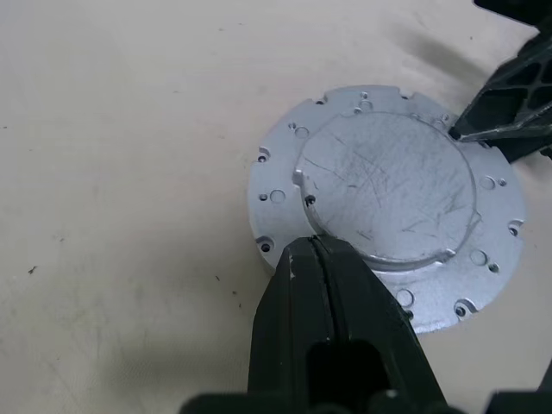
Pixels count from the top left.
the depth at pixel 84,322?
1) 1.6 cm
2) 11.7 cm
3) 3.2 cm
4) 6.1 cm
2)

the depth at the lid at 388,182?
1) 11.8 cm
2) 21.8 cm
1)

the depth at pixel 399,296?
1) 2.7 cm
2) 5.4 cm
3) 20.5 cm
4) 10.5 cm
4)

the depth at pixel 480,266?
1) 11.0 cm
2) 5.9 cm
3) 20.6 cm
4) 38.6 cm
1)

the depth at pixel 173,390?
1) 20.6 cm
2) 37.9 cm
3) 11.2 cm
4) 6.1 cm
3)

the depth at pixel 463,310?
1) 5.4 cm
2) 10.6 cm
2)

